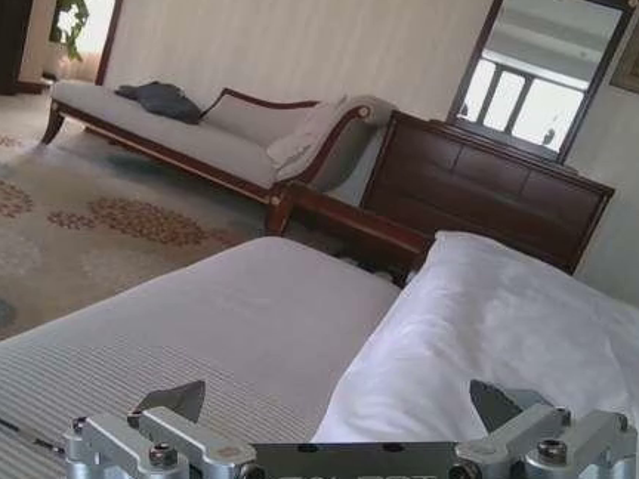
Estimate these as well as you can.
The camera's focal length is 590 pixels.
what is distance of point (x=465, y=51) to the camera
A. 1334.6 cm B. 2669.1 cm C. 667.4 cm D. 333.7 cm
D
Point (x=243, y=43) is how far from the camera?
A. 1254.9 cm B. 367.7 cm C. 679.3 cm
B
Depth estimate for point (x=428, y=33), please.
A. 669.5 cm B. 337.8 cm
B
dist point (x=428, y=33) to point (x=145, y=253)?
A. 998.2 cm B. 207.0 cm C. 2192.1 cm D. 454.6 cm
B
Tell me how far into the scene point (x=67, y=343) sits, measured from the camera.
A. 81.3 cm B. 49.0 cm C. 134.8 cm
A
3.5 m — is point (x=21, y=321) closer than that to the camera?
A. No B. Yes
B
